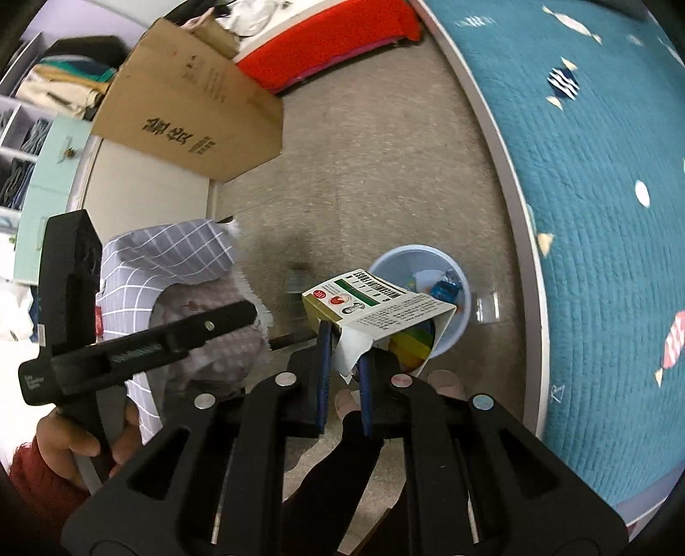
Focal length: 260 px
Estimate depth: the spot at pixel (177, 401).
Estimated at 26.4 cm.
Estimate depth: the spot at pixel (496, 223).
Estimated at 69.7 cm.
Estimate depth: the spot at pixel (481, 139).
Estimated at 73.3 cm.
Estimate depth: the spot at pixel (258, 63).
Estimated at 89.5 cm.
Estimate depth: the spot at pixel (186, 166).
Estimated at 108.1 cm.
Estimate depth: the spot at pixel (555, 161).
Estimated at 28.4 cm.
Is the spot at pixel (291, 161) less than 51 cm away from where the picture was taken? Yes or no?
No.
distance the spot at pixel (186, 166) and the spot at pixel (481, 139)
I get 130.2 cm.
